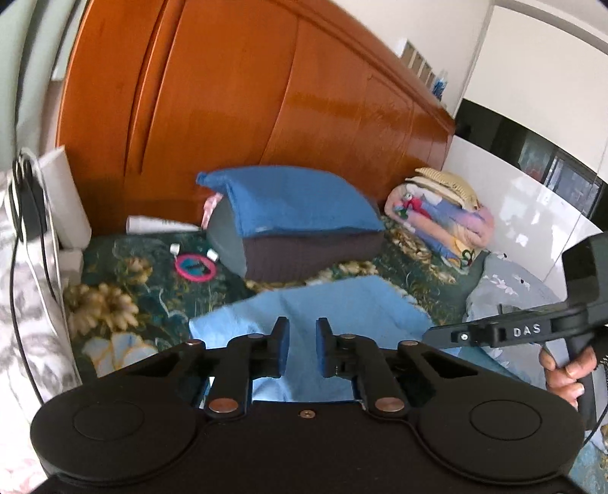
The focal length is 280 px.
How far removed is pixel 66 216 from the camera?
0.276m

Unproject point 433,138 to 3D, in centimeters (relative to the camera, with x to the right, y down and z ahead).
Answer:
(60.8, -56.4, 121.3)

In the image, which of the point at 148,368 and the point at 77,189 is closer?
the point at 148,368

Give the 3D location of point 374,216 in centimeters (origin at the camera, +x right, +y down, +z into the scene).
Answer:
(16.1, -9.4, 68.7)

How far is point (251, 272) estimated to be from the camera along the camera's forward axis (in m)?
0.483

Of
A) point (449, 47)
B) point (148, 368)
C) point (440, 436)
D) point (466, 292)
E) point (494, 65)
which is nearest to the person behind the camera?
point (440, 436)

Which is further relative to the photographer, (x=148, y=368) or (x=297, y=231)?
(x=297, y=231)

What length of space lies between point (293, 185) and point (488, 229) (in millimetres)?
822

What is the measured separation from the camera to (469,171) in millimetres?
1628

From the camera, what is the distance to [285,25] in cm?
43.6

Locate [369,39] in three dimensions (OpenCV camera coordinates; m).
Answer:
(0.171, -0.604, 0.618)

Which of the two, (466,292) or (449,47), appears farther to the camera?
(449,47)

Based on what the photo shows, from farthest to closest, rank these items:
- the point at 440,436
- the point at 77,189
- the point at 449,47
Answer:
the point at 449,47
the point at 77,189
the point at 440,436

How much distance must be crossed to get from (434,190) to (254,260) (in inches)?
33.33

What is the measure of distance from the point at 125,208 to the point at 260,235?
27.2 centimetres

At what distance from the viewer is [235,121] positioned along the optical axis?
1.639 feet

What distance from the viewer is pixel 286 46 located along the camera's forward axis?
0.470 m

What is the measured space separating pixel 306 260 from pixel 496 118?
1785mm

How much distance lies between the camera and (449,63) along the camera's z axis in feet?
4.079

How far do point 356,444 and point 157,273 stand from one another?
0.437 m

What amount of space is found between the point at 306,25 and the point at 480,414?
0.679m

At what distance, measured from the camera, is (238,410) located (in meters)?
0.057

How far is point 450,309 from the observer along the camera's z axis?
68.3 cm
